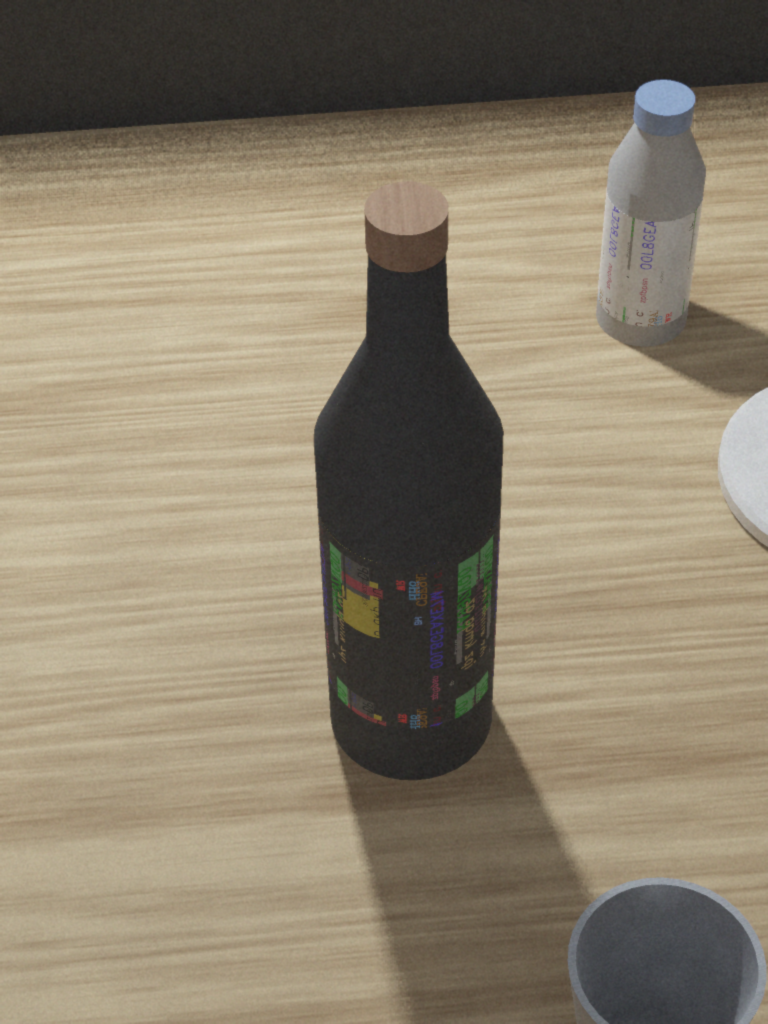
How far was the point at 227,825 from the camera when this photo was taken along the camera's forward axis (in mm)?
872

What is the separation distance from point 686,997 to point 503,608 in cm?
23.2

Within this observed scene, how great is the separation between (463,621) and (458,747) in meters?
0.09

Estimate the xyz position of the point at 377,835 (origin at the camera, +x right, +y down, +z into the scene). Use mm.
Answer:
(-3, 144, 867)

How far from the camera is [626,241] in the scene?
1029 millimetres

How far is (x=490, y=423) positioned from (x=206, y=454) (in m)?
0.30

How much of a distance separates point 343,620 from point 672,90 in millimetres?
351

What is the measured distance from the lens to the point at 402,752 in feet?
2.86

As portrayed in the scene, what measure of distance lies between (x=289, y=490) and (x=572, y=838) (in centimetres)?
25.1

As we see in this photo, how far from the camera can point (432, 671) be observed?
82.8 cm

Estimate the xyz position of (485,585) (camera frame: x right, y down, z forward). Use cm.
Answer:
(4.2, 3.1, 81.0)

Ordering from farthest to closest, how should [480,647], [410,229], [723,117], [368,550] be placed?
[723,117], [480,647], [368,550], [410,229]

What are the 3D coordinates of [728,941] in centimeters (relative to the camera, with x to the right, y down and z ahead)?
(13.3, 16.6, 75.0)

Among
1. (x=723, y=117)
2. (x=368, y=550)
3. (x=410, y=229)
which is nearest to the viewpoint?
(x=410, y=229)

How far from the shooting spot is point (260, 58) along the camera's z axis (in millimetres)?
1193

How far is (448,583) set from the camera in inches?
31.05

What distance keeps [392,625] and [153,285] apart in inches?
15.20

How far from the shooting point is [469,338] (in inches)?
42.72

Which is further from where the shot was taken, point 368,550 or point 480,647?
point 480,647

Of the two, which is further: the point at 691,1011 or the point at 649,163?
the point at 649,163

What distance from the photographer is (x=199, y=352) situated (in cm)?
108.1

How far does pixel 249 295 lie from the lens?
1.11 m

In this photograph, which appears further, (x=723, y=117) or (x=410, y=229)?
(x=723, y=117)
